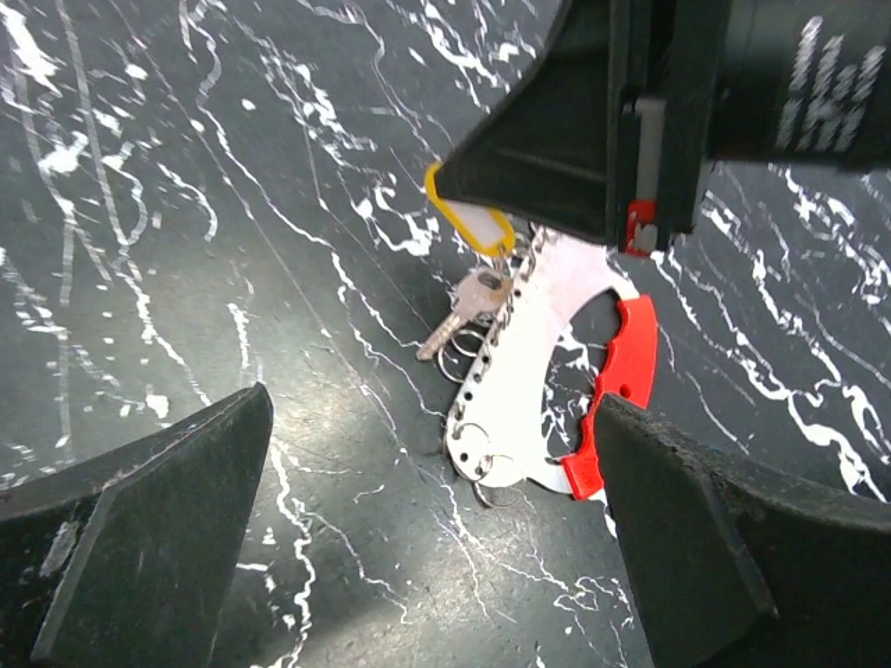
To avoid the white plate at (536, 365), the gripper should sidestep left.
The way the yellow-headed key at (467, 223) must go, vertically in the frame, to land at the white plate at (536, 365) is down.
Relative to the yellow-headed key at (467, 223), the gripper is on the left.
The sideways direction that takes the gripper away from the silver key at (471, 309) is left.
